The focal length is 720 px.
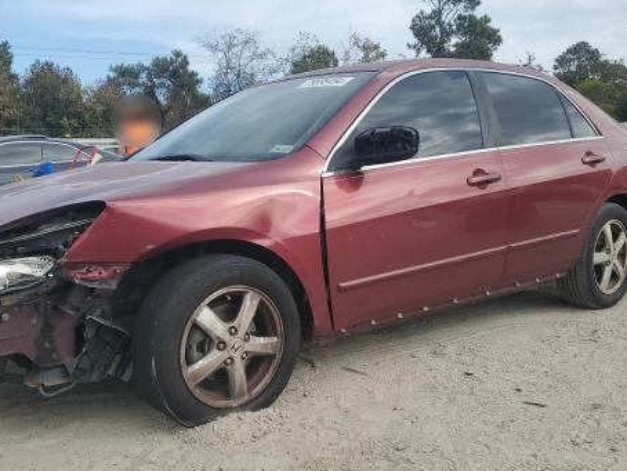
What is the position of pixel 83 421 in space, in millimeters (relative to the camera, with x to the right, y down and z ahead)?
(-1047, 848, 3206)

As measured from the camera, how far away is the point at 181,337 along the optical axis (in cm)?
292

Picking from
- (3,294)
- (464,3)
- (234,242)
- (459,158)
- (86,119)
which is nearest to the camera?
(3,294)

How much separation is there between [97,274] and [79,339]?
0.30 metres

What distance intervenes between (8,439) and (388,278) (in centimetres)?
193

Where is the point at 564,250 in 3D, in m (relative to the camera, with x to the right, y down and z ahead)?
(1.58, 0.10, 4.69)

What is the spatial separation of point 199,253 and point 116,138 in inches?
233

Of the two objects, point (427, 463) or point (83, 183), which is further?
point (83, 183)

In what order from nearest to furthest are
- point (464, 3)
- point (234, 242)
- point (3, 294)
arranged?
point (3, 294), point (234, 242), point (464, 3)

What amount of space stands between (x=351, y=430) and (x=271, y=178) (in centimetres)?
117

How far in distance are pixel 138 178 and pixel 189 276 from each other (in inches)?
25.1

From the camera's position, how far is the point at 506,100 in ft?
14.8

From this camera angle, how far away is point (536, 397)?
3.48m

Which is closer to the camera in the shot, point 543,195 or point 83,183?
point 83,183

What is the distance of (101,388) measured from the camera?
3.10 meters

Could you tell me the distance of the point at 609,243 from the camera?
5.04 metres

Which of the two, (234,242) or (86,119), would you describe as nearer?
(234,242)

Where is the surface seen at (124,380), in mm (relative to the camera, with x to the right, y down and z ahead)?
(-792, 609, 2979)

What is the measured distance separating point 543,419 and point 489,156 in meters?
1.60

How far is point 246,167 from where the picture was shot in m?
3.36

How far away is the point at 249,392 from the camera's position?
3210mm

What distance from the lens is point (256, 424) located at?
3.10 m

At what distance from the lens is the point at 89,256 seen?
2.81 meters
